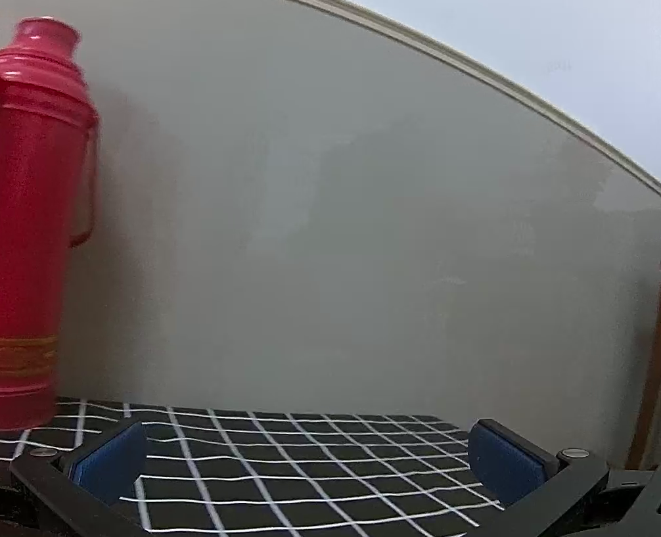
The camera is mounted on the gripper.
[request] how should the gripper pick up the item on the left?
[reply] keep it upright and grip it firmly around the body or by the side handle, since it could tip over.
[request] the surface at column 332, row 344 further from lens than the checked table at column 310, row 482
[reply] yes
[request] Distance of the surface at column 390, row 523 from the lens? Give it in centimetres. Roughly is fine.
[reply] 31
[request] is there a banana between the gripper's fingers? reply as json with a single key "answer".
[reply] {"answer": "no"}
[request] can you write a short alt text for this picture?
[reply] a gripper's view of a red flask standing on a black and white grid surface by a plain grey wall.
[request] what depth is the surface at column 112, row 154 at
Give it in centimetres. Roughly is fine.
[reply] 49
